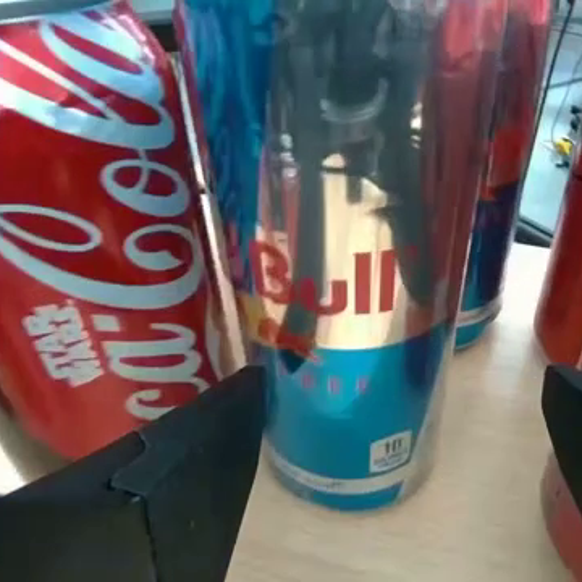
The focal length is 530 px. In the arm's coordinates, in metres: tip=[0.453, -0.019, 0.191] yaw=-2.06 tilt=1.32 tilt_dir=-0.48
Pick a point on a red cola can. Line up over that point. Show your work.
Red cola can: pixel (28, 210)
Where the gripper would land: (414, 383)
Offset right in the picture ≈ -0.067 m
Offset up in the picture ≈ 0.003 m
Picture right, in the arm's axes = (cos(yaw), sin(yaw)) = (cos(-2.06), sin(-2.06)) = (-0.470, -0.883)
Picture up, in the arm's axes = (-sin(yaw), cos(yaw)) = (0.883, -0.470)
Move = offset right × picture right + offset up × picture up = -0.067 × (-0.470, -0.883) + 0.003 × (0.883, -0.470) = (0.034, 0.058) m
New position = tip + move = (0.453, -0.019) + (0.034, 0.058) = (0.487, 0.039) m
Length of the move = √(0.034² + 0.058²) = 0.067 m
Lined up already (within 0.02 m)? 0.067 ≥ 0.02, so no
